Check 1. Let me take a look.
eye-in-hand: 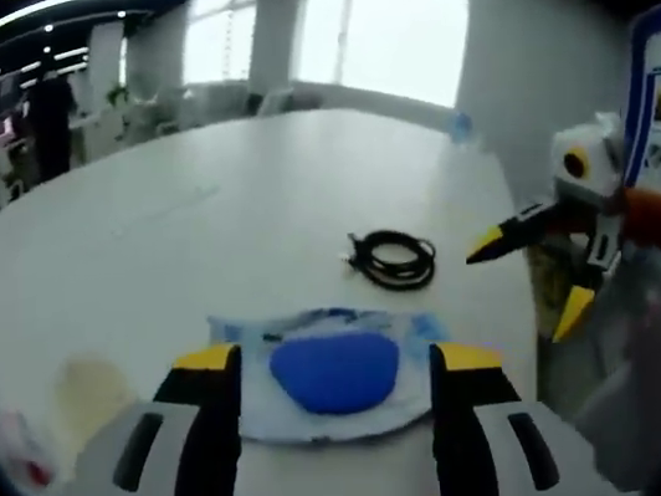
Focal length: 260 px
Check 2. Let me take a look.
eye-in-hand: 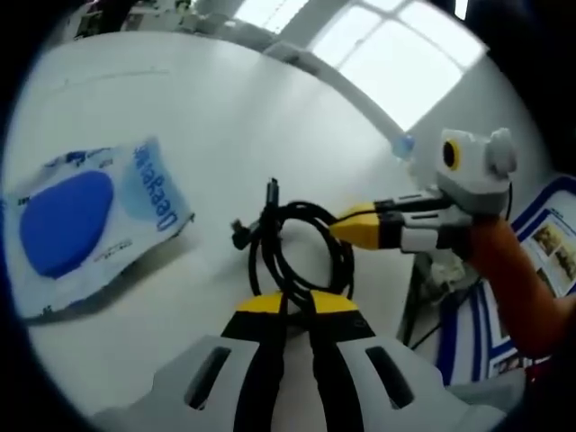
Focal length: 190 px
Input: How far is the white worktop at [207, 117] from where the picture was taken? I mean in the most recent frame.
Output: 8.6 inches
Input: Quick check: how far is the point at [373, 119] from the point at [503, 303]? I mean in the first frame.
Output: 59.0 inches
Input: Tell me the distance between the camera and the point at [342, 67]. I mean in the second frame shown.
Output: 72.1 inches
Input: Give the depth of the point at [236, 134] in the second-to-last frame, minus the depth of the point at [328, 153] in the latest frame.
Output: 18.3 inches
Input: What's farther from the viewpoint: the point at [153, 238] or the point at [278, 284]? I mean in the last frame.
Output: the point at [278, 284]
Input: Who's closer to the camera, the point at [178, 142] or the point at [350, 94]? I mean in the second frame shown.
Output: the point at [178, 142]
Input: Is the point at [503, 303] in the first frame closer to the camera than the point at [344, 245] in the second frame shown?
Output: no
